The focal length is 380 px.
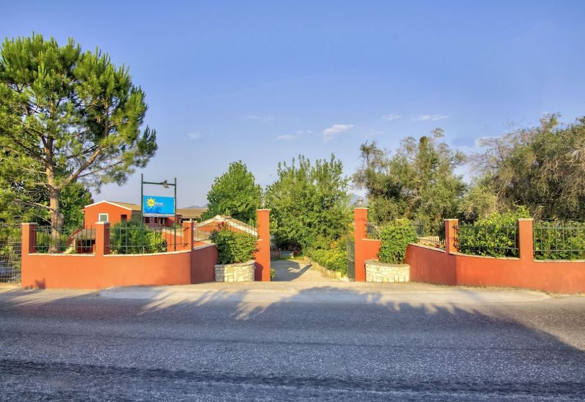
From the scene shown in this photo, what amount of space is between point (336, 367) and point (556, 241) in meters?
8.32

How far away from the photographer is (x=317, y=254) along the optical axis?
30333 millimetres

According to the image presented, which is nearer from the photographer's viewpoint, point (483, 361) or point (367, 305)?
point (483, 361)

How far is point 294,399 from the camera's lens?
12.1ft

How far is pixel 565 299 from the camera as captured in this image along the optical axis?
8637mm

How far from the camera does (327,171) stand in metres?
36.0

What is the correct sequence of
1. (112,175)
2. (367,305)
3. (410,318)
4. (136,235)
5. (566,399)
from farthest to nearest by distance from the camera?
1. (112,175)
2. (136,235)
3. (367,305)
4. (410,318)
5. (566,399)

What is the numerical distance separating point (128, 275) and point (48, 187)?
18.1 ft

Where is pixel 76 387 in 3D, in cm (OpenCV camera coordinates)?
(-230, 199, 404)

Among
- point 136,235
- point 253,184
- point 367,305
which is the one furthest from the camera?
point 253,184

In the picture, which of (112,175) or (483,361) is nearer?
(483,361)

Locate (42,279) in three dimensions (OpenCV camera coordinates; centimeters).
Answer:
(-742, 233, 1133)

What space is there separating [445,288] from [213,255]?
8.78 meters

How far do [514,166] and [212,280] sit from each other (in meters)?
14.6

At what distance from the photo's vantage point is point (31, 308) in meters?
8.42

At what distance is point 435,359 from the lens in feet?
15.5

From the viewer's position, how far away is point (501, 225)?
10337 mm

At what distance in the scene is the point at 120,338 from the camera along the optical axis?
231 inches

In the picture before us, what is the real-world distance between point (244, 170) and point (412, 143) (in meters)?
21.1

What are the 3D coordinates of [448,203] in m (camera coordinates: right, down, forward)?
(10.69, 0.18, 25.71)

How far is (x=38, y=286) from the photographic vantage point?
1136cm

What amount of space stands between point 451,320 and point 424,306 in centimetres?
119

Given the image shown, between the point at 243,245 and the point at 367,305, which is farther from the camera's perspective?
the point at 243,245
